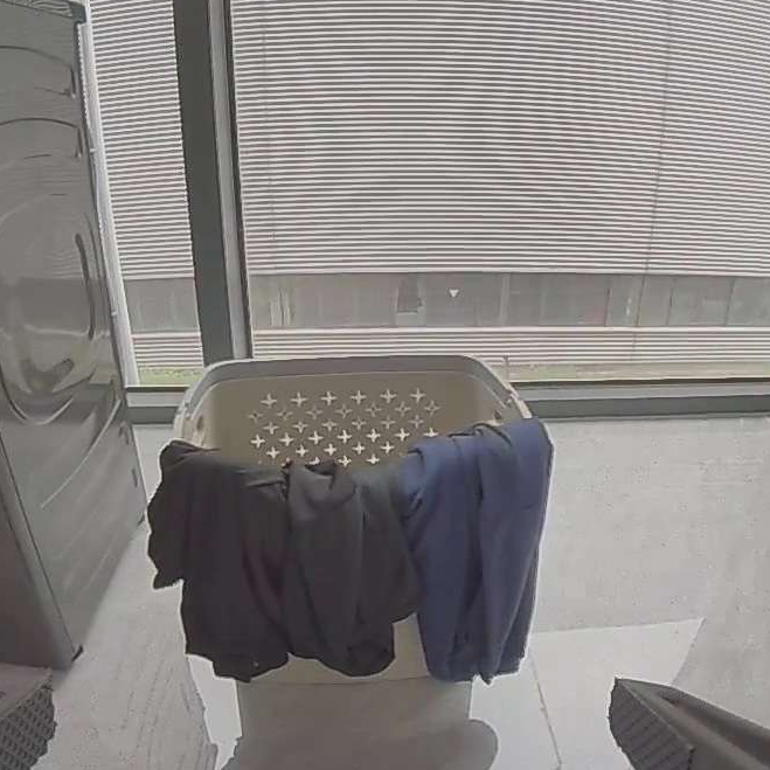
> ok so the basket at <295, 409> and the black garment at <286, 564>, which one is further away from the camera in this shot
basket
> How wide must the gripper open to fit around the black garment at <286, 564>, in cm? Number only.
26.9
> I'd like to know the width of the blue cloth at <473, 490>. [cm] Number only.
12.2
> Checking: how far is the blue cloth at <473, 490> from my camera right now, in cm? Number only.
55.2
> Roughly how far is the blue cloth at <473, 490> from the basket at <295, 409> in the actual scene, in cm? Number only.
32.1
